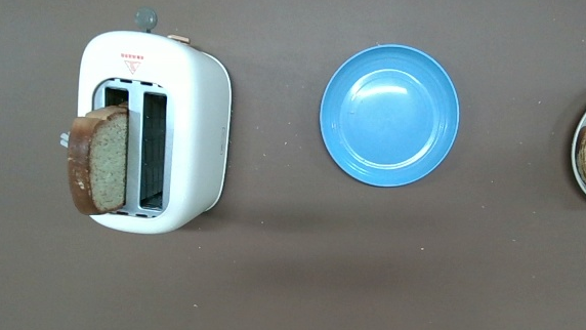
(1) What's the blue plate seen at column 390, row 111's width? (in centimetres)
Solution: 19.6
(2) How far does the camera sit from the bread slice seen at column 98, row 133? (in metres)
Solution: 0.377
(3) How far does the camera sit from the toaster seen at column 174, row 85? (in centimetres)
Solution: 42.2
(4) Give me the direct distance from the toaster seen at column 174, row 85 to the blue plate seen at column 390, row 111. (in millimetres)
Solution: 300
